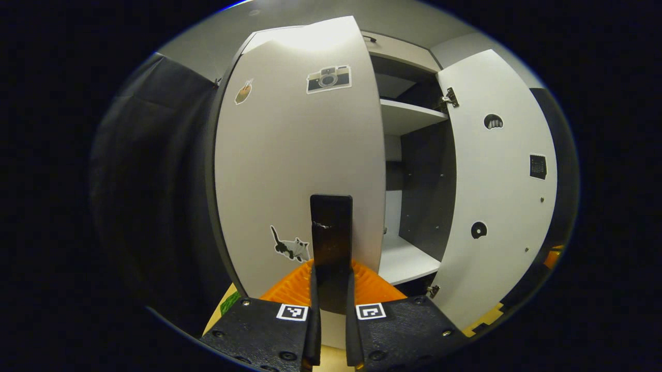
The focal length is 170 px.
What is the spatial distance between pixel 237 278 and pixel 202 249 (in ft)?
1.662

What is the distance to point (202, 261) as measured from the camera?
0.498 meters

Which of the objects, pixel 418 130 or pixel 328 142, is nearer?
pixel 328 142

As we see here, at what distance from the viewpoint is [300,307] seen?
0.212 ft

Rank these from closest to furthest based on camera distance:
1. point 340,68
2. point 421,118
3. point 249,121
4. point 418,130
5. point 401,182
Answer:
point 340,68 → point 249,121 → point 421,118 → point 418,130 → point 401,182

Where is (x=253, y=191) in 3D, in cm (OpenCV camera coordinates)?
(-9.1, 0.3, 18.0)

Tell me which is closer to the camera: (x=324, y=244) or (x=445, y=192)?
(x=324, y=244)

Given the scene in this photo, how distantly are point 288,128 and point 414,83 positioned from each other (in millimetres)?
450

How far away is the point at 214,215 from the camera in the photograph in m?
0.196

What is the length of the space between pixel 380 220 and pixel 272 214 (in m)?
0.116

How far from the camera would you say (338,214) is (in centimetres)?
10.8

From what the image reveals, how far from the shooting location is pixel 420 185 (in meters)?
0.434

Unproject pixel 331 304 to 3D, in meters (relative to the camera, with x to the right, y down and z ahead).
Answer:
(0.000, 0.114, 0.111)

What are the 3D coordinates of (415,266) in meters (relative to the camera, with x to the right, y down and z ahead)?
(0.211, 0.221, 0.331)

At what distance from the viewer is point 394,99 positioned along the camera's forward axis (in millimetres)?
490

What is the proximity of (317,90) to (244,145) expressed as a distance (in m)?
0.112

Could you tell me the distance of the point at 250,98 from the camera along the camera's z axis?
16.8cm

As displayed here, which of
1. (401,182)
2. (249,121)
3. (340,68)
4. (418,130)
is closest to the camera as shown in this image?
(340,68)

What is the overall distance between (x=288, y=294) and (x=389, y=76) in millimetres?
527

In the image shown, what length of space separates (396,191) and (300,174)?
18.12 inches

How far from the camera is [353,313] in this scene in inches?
2.39

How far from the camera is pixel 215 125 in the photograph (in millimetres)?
182

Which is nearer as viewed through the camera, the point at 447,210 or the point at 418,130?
the point at 447,210
